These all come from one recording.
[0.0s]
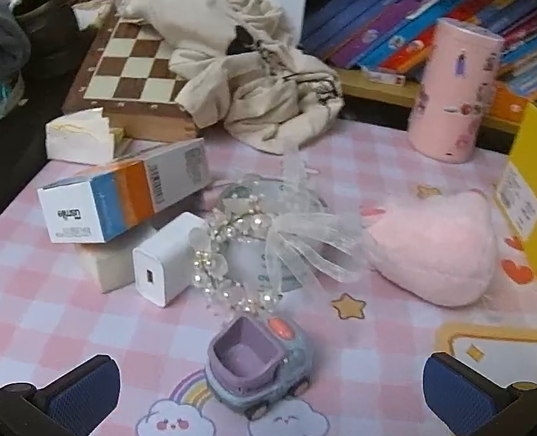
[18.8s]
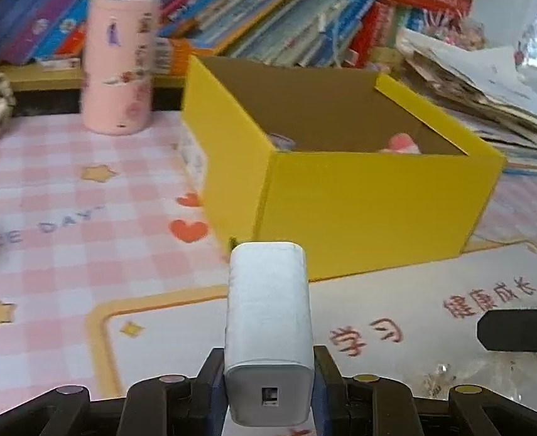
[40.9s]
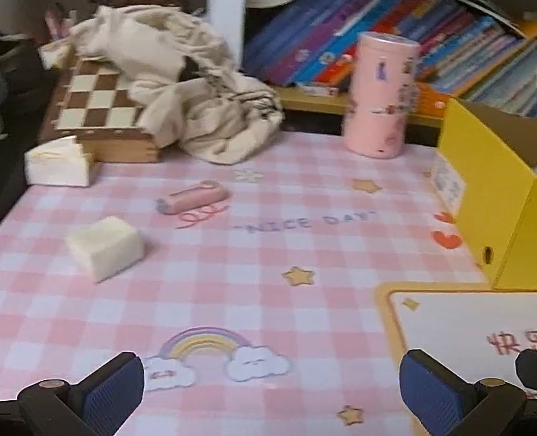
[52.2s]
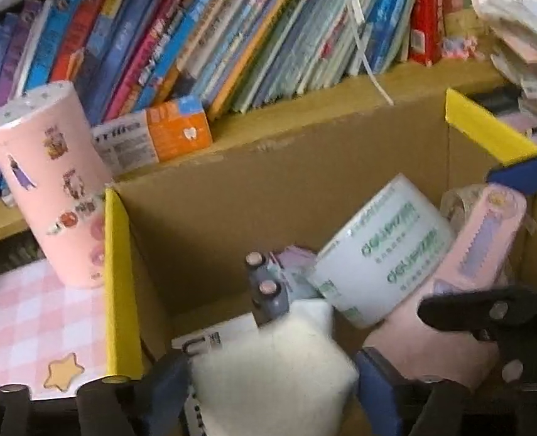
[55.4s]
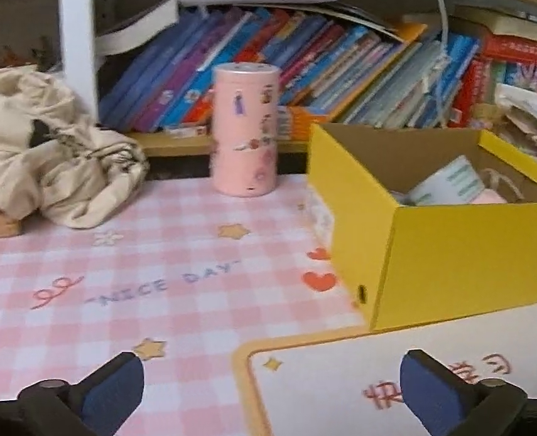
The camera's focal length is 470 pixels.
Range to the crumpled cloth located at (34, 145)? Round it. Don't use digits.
Forty-nine centimetres.
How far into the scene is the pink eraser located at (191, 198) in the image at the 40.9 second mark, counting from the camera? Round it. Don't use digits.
Forty-seven centimetres.
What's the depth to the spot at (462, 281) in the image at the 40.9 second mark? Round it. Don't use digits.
Forty-one centimetres.
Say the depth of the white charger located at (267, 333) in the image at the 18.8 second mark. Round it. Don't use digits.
Twelve centimetres.
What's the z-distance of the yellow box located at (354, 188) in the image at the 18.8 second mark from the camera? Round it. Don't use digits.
Thirty-three centimetres.
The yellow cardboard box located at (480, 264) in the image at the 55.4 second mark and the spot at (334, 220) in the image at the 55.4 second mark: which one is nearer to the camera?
The yellow cardboard box located at (480, 264) in the image at the 55.4 second mark.
